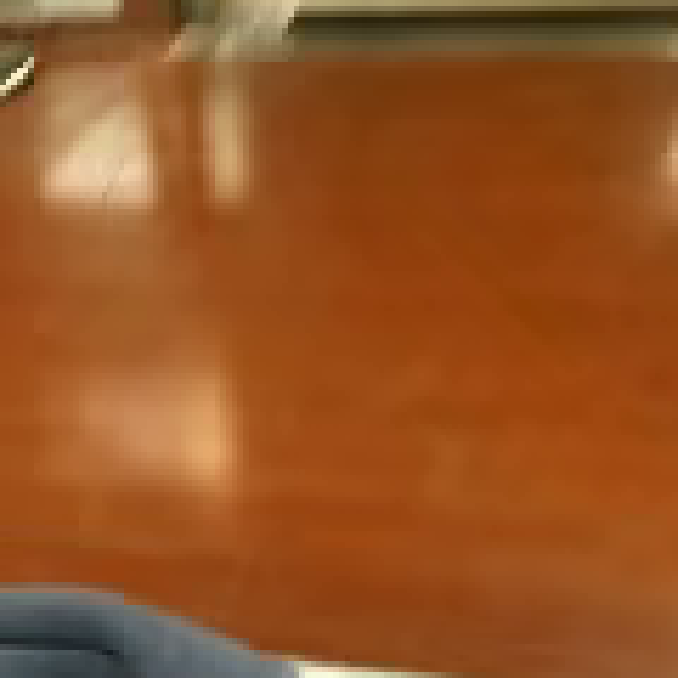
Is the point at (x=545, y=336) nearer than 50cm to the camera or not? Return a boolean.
False
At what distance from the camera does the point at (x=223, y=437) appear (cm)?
99.5cm.
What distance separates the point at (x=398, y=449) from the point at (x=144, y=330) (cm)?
26.3cm.
